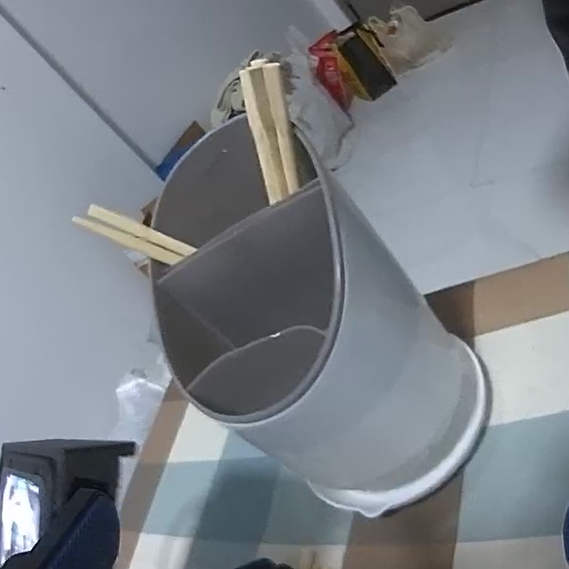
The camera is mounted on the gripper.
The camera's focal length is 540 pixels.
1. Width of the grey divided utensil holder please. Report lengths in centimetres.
10.7
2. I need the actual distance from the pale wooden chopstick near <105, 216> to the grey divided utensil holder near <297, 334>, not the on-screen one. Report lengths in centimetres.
12.1
